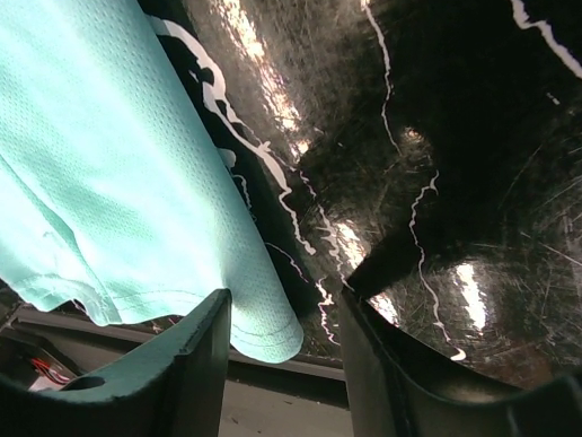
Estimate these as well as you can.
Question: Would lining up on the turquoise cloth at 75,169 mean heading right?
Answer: no

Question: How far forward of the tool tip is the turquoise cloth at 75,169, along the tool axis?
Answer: roughly 1.7 inches

